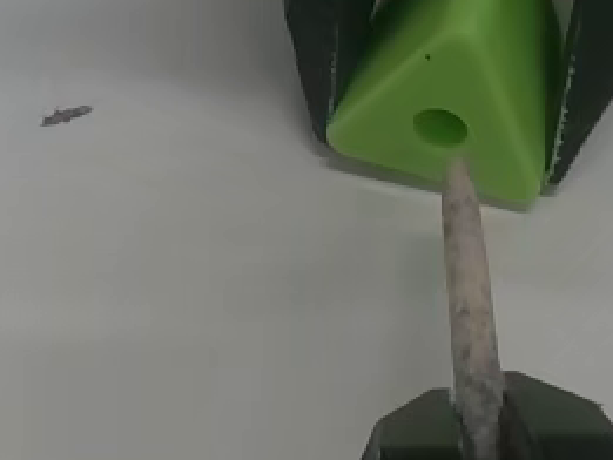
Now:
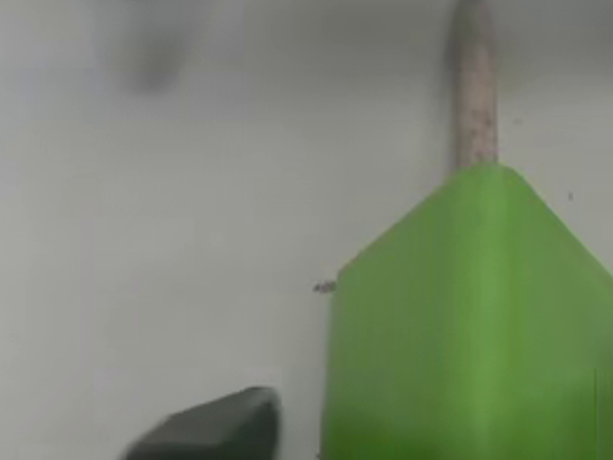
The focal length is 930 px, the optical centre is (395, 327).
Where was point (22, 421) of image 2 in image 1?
[217, 156]
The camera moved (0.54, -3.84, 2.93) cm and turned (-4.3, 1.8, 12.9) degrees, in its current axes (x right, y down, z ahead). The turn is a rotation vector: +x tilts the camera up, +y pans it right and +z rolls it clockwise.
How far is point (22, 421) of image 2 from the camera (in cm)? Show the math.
Match in image 1: (217, 156)
Lens distortion: small
Corrected for the turn = (217, 156) rotated by (4.3, -1.8, -12.9) degrees = (141, 131)
Shift in y = 131 − 421 = -290 px
Pixels from centre = 131 − 327 = -196 px
Depth = (focal length × move down − pixels from centre × move ahead) / shift = (930 × (-3.84) − (-196) × 2.93) / (-290) = (-3571.2 − (-574.28)) / (-290) = -2996.92 / (-290) = 10.3 cm
